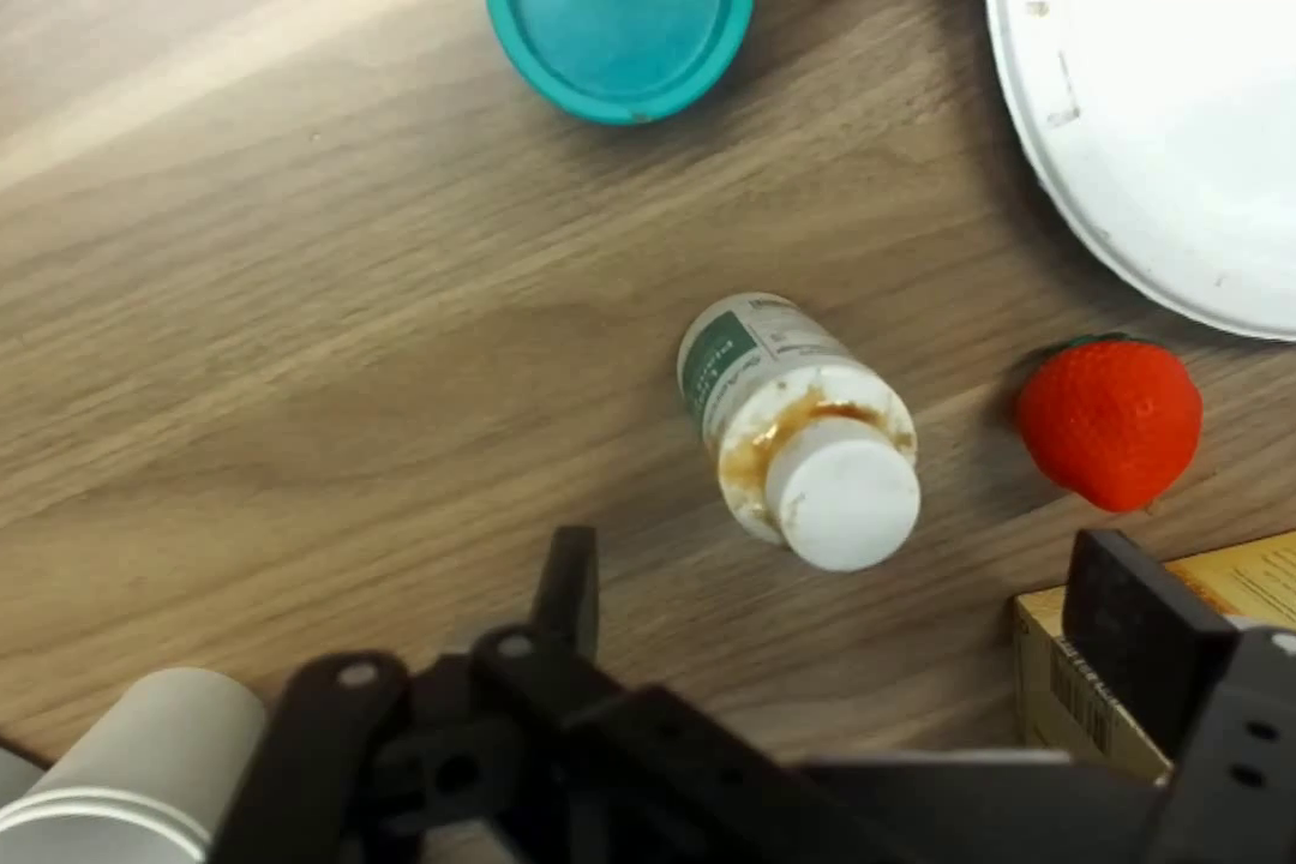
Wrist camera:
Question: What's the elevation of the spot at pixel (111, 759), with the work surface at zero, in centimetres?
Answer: 4.5

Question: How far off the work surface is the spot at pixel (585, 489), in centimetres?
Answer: 0.0

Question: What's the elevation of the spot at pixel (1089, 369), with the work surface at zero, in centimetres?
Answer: 2.9

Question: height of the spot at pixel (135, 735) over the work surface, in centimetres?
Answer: 3.4

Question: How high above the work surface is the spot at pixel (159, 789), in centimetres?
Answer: 5.5

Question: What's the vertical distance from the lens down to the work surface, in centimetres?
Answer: 23.7

